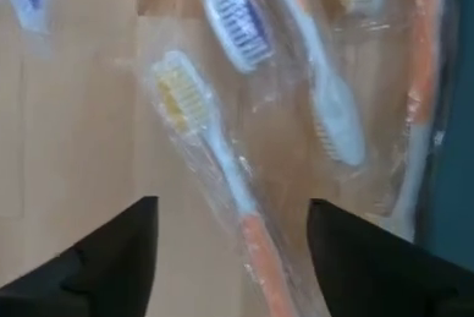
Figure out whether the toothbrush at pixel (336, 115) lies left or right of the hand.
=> right
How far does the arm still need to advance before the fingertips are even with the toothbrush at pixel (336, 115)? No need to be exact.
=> 4 centimeters
